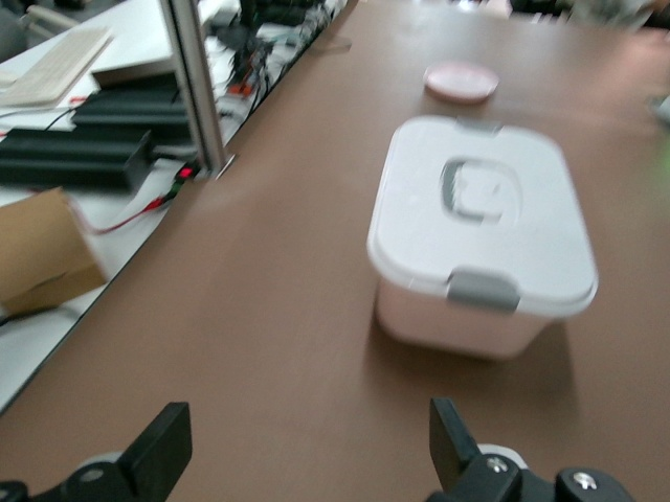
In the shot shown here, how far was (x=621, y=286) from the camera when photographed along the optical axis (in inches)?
23.42

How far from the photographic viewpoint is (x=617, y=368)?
50.3cm

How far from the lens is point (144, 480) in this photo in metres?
0.115

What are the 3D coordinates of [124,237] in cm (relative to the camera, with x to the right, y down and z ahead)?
(-32.3, -2.7, 60.8)

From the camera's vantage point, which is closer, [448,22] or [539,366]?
[539,366]

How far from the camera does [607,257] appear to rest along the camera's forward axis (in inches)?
25.03

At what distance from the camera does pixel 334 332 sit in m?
0.525

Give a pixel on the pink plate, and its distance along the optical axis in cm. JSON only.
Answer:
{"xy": [461, 80], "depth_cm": 103.1}

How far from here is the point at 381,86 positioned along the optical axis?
1.032 metres

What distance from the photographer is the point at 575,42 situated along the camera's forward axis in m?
1.320

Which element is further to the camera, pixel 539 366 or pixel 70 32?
pixel 70 32

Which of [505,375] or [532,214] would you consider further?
[505,375]

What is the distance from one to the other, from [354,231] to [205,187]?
28.1cm

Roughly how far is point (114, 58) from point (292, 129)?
21.71 inches

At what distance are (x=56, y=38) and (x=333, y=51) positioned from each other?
0.749 meters

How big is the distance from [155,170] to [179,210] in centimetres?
11.2

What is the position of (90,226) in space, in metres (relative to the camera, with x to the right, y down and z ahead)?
(-0.381, -0.045, 0.619)

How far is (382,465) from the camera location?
0.416m
